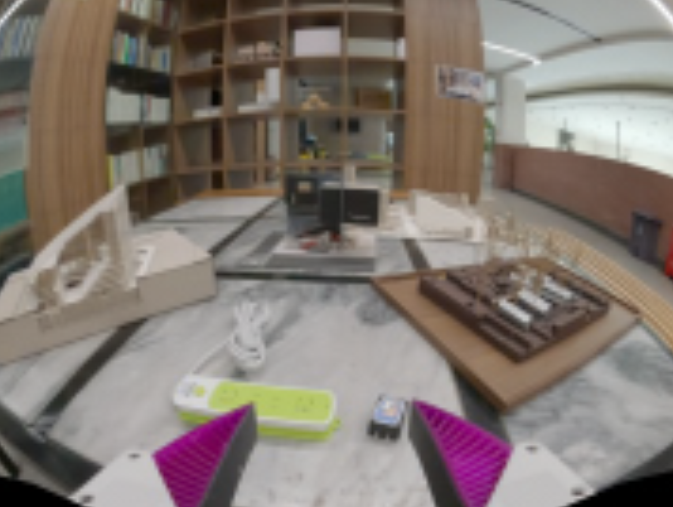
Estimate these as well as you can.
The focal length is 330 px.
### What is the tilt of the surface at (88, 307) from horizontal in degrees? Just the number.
87

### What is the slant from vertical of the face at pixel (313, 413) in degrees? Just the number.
87

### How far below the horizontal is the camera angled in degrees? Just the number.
19

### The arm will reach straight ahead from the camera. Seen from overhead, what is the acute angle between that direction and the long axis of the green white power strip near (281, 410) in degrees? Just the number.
88

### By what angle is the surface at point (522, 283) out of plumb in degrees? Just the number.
86

